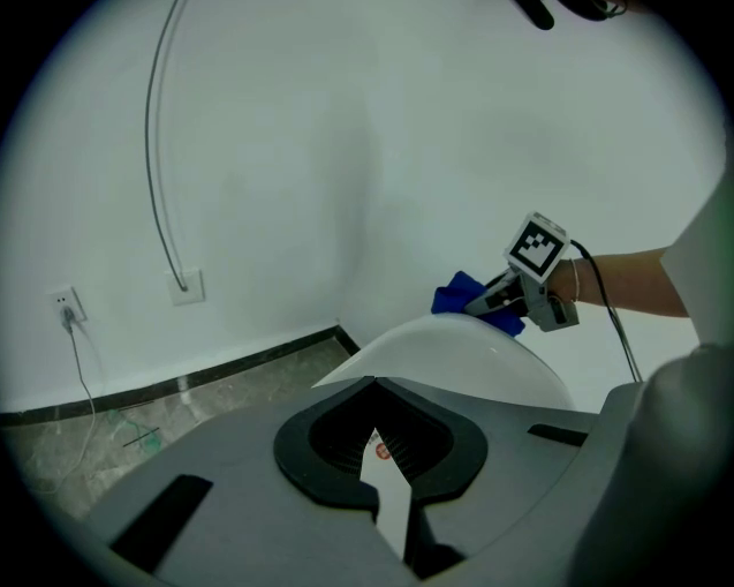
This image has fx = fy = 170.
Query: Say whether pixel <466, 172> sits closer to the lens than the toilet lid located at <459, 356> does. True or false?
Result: False.
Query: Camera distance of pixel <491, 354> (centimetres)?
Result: 17.1 centimetres.
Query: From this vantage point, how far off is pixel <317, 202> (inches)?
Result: 17.3 inches.
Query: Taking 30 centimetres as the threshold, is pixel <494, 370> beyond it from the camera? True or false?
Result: False.
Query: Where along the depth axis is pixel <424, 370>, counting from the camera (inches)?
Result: 8.3 inches.
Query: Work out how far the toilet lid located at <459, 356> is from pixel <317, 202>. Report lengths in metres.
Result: 0.485 metres.
